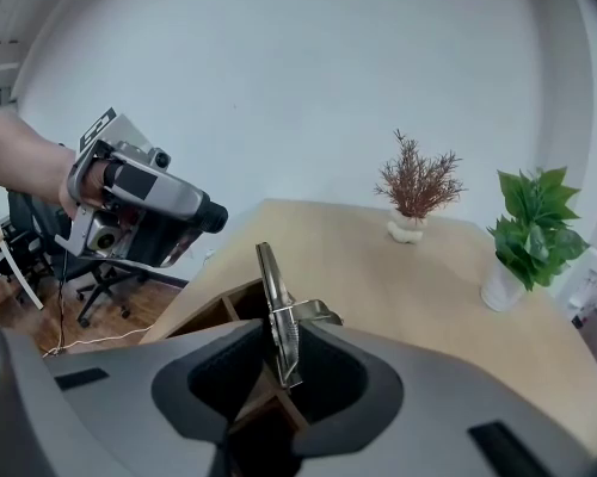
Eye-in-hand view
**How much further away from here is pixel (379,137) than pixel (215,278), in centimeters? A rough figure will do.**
around 26 centimeters

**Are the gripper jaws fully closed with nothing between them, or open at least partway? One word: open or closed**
Open

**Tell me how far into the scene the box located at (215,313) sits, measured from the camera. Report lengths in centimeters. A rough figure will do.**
around 15 centimeters

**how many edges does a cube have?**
A cube has 12 edges.

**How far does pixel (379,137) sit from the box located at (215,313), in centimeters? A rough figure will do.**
around 73 centimeters

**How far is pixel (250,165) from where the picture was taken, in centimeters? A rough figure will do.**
around 70 centimeters

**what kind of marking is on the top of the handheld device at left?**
It has a black-and-white square-patterned marker on it.

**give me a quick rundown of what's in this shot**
A gripper in the foreground is holding a shiny metal object over a wooden compartment box on a light wood table. Two potted plants, one reddish-brown and one green, sit on the table against a pale wall. On the left, a person's arm is in a handheld device, with a dark office chair behind it.

